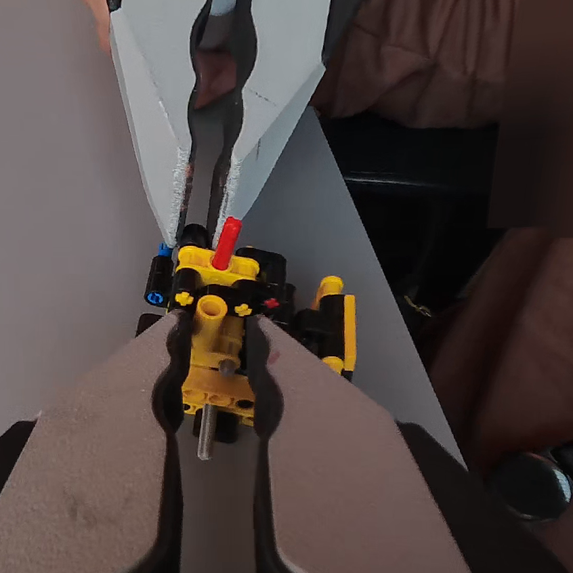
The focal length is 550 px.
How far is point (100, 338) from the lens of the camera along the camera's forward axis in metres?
0.19

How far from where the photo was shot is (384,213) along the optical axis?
1.353 ft

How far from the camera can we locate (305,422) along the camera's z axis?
9.3cm

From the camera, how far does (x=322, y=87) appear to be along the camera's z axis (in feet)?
1.11

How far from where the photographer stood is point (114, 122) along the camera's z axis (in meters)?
0.26

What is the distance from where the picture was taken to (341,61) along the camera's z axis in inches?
13.13

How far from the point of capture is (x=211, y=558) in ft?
0.50

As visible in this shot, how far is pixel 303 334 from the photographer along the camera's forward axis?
0.529ft

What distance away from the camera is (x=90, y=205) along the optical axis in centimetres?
22.6
